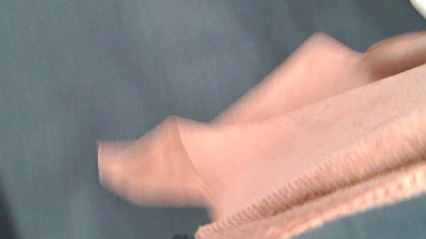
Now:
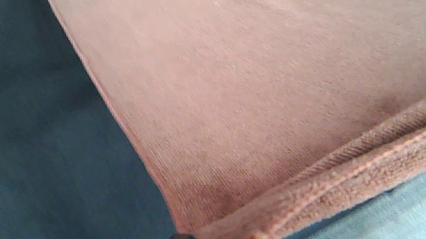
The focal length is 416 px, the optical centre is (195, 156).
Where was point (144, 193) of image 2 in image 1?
out of view
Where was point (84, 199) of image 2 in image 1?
out of view
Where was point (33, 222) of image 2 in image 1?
out of view
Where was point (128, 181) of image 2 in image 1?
out of view
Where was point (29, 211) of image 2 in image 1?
out of view
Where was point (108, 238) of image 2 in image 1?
out of view
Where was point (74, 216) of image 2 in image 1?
out of view
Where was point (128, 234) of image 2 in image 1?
out of view
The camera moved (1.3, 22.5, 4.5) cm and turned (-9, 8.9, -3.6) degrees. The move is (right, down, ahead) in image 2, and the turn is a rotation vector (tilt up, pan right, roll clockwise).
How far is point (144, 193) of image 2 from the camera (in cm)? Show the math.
Match in image 1: out of view, so can't triangulate
Depth ≈ 40.7 cm
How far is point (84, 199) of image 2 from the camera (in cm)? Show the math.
Match in image 1: out of view, so can't triangulate
Depth ≈ 39.6 cm
